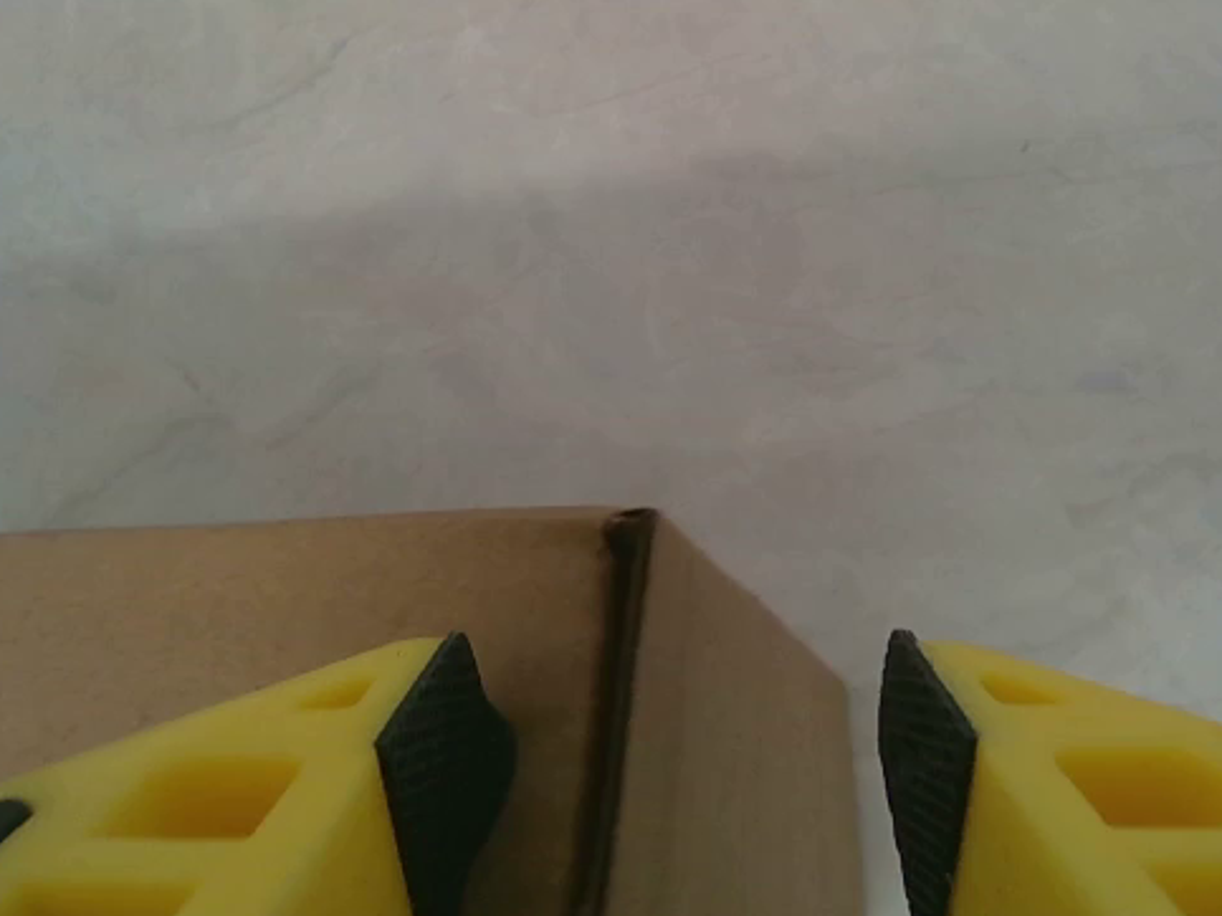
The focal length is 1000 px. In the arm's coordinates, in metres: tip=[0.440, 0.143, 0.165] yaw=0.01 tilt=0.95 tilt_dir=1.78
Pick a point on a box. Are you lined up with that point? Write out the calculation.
Box: pixel (244, 595)
Spot straight below the gripper: (674, 694)
Gap right in the image ≈ -0.052 m
Gap up in the image ≈ 0.013 m
Image right, in the arm's axes = (cos(yaw), sin(yaw)) = (cos(0.01), sin(0.01)) = (1.000, 0.010)
Image up, in the arm's axes = (-sin(yaw), cos(yaw)) = (-0.010, 1.000)
Move = gap right * image right + gap up * image up = -0.052 * (1.000, 0.010) + 0.013 * (-0.010, 1.000) = (-0.052, 0.012) m
Target = tip + move = (0.440, 0.143) + (-0.052, 0.012) = (0.388, 0.155) m
Distance to move = sqrt((-0.052)^2 + 0.012^2) = 0.053 m
Lined up (within 0.02 m)? 0.053 >= 0.02, so no
